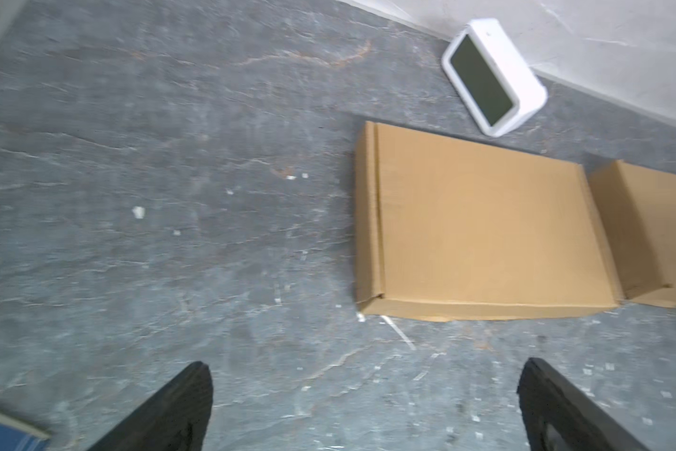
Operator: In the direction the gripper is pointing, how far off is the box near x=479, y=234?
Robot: Something like 0.201 metres.
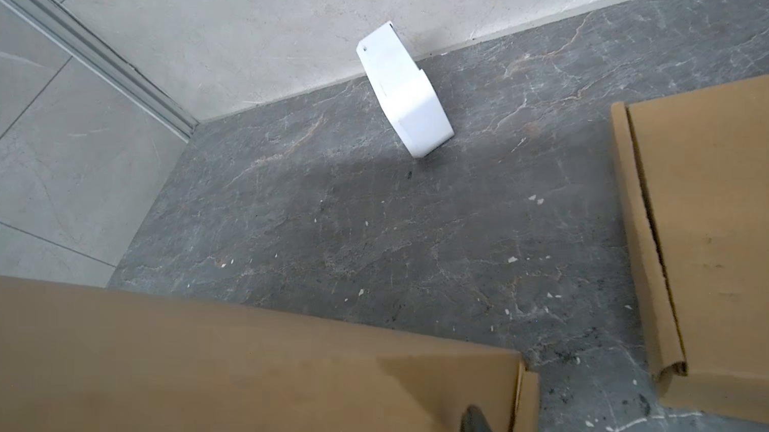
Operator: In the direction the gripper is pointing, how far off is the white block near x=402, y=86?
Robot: Something like 0.255 metres.
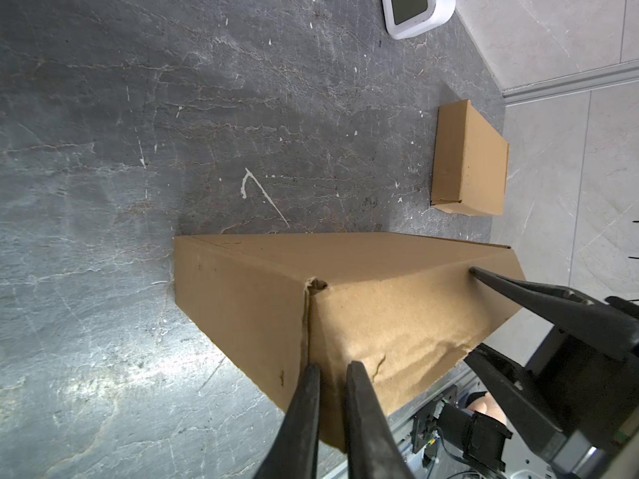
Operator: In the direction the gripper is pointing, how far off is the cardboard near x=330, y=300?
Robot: Something like 0.012 metres.
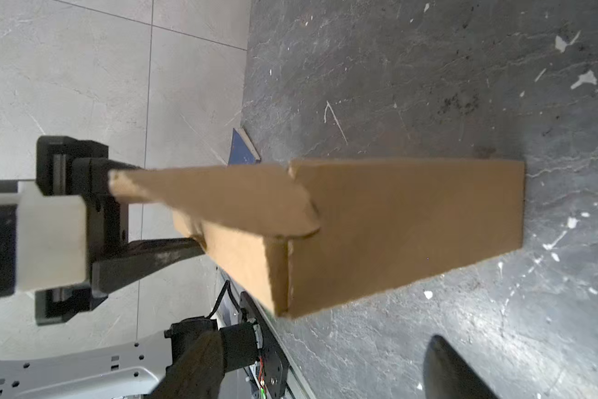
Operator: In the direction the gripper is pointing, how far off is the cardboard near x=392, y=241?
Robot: Something like 0.043 metres.
